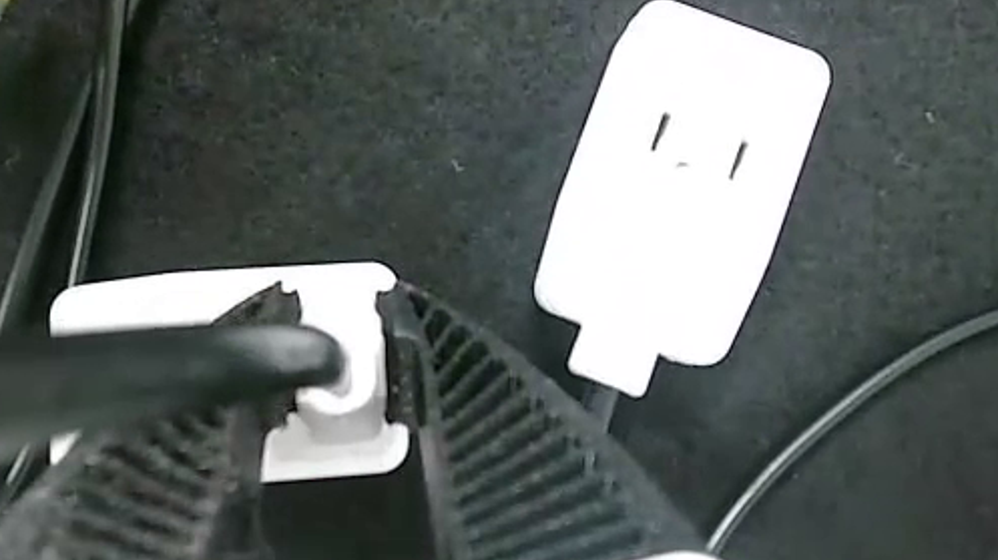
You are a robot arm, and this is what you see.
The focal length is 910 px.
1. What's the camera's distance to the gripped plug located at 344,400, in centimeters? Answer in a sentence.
The distance between the lens and the gripped plug located at 344,400 is 12.0 centimeters.
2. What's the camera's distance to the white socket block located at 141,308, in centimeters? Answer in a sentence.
The distance between the lens and the white socket block located at 141,308 is 12.9 centimeters.
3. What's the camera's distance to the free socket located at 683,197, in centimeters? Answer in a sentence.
The distance between the lens and the free socket located at 683,197 is 13.0 centimeters.
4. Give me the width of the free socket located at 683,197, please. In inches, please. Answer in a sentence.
A gripper closing on the free socket located at 683,197 needs an opening of about 1.2 inches.
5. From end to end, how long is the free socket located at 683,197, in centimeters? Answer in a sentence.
Taking its longest dimension, the free socket located at 683,197 measures about 5.6 centimeters.
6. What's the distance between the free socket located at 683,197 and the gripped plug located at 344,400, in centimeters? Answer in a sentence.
The Euclidean distance from the free socket located at 683,197 to the gripped plug located at 344,400 measures 5.5 centimeters.
